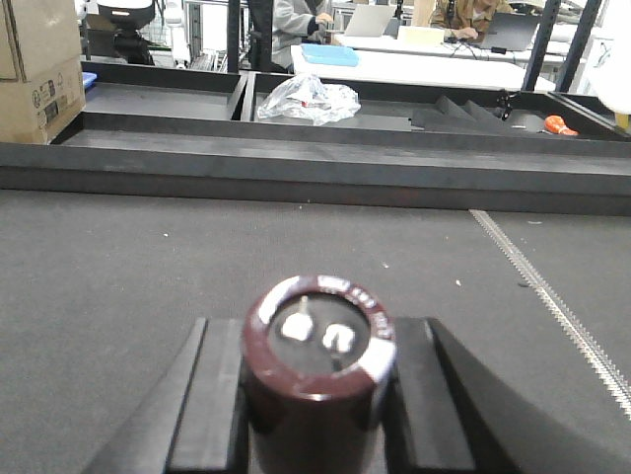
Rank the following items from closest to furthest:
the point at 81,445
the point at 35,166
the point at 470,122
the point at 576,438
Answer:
the point at 576,438
the point at 81,445
the point at 35,166
the point at 470,122

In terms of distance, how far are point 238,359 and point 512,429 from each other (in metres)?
0.05

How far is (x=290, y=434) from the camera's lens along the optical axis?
91 millimetres

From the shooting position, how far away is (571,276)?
0.69m

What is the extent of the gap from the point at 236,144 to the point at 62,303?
545 mm

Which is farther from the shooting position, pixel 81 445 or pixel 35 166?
pixel 35 166

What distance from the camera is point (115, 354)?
1.616 ft

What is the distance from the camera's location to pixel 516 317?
595 mm

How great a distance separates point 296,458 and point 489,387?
0.04m

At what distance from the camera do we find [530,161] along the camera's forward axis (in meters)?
1.05

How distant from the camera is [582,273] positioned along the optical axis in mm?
695

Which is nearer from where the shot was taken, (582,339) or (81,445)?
(81,445)

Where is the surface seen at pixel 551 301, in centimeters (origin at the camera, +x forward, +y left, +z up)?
(63.0, -30.2, -10.3)

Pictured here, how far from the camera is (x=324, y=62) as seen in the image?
2.14m

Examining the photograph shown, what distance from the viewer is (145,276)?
60.8 cm

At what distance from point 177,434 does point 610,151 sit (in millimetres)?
1248

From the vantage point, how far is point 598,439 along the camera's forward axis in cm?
44.9

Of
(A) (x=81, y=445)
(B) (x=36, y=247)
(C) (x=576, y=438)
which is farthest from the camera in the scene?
(B) (x=36, y=247)

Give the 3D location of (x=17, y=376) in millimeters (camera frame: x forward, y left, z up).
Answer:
(457, 279, -145)

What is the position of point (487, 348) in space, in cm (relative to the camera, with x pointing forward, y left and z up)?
(54.4, -19.0, -14.0)

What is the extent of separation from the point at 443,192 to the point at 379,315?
2.505 ft

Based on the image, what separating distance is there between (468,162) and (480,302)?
0.47 meters

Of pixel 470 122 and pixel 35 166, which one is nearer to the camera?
pixel 35 166
